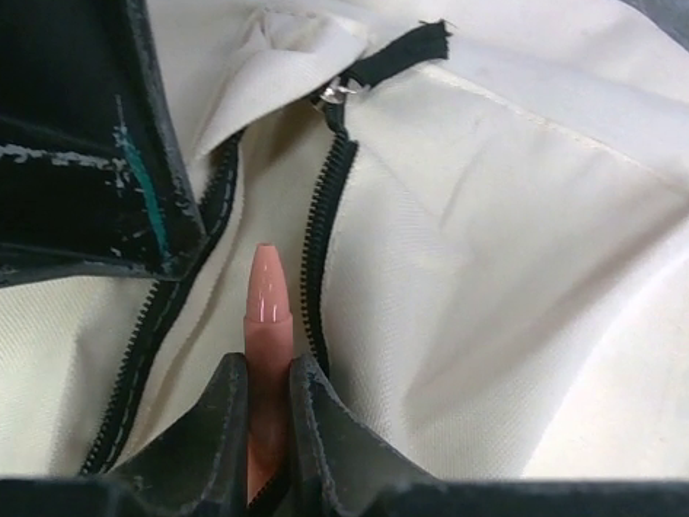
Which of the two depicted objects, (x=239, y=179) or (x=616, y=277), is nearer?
(x=239, y=179)

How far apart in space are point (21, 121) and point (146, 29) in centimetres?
2.3

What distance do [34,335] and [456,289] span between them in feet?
0.374

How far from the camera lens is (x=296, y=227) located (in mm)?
163

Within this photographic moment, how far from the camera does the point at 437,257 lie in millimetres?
174

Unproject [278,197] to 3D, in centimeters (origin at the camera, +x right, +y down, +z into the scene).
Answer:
(-1.8, -1.6, 16.9)

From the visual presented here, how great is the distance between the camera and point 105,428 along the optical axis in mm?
161

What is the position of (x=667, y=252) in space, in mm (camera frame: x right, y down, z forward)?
(97, -1, 201)

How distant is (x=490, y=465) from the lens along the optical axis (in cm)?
14.2

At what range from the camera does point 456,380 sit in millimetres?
155

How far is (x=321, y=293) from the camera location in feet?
0.484

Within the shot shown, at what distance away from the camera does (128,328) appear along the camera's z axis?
16.5cm

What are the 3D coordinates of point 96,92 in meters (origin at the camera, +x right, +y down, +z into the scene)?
(-0.038, -0.026, 0.095)

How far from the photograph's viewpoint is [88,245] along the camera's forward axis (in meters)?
0.113

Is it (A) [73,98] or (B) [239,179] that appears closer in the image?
(A) [73,98]

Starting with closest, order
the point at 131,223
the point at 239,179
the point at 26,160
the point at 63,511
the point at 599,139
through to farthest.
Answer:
the point at 63,511
the point at 26,160
the point at 131,223
the point at 239,179
the point at 599,139

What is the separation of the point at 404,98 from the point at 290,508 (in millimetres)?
126

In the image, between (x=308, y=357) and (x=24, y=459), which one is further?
(x=24, y=459)

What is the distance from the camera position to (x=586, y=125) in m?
0.224

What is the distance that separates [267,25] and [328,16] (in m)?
0.018

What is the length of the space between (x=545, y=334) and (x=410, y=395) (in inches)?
1.70

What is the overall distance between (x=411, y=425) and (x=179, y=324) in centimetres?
6.5

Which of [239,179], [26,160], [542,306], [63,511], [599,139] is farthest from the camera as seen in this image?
[599,139]
